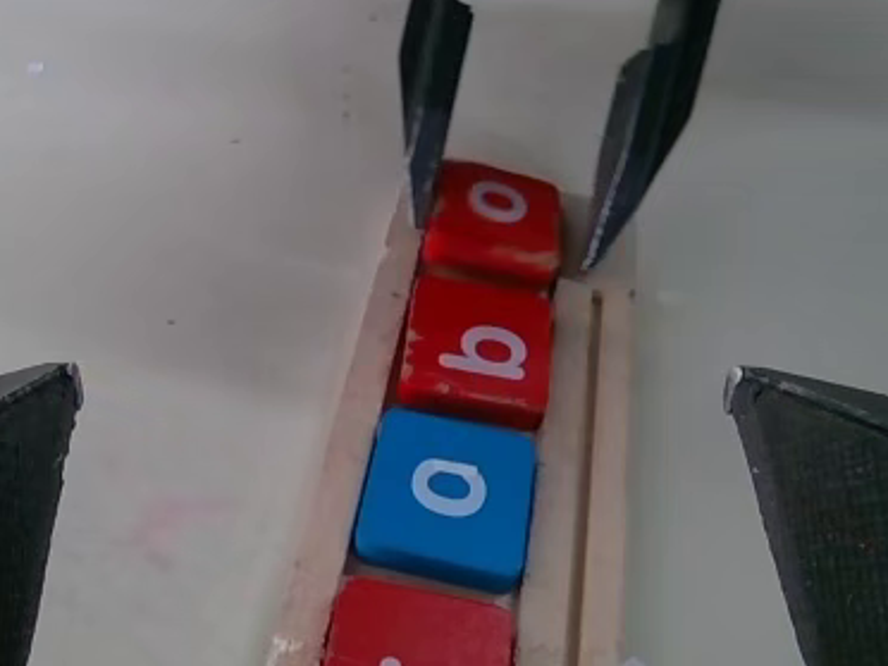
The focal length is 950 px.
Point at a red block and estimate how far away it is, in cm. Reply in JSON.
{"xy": [418, 660], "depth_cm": 15.9}
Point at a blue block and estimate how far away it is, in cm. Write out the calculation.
Pixel: (445, 512)
Opposite edges: (367, 484), (528, 516)
Span in the image = sqrt((528 - 367)^2 + (516 - 484)^2) = 164 px
Real span ≈ 3.1 cm
Distance = focal length * real span / span in the image = 950 * 3.1 / 164 = 18.0 cm
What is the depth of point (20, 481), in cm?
8.5
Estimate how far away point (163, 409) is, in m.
0.202
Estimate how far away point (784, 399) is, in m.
0.094
